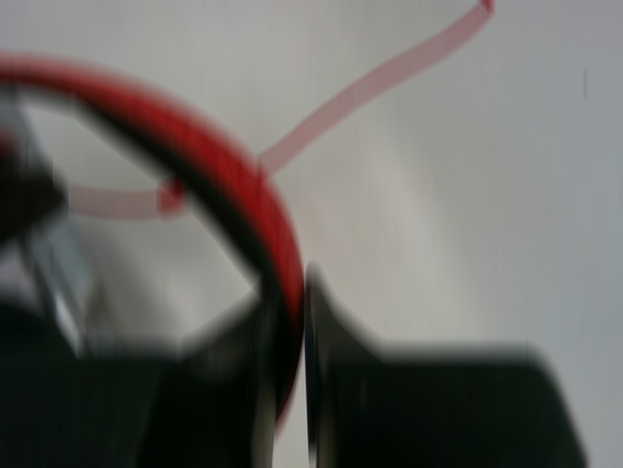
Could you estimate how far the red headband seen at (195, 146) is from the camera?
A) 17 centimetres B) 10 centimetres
B
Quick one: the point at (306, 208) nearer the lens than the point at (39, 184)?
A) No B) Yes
A
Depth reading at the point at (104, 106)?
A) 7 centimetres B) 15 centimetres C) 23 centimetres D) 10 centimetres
D
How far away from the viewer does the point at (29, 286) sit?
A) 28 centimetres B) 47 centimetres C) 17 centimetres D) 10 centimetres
A
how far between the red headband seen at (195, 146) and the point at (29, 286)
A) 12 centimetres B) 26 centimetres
B
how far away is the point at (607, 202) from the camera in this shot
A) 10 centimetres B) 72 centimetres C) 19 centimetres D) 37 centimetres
D
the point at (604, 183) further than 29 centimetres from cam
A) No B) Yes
B
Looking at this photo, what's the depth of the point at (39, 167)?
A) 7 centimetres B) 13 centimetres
B
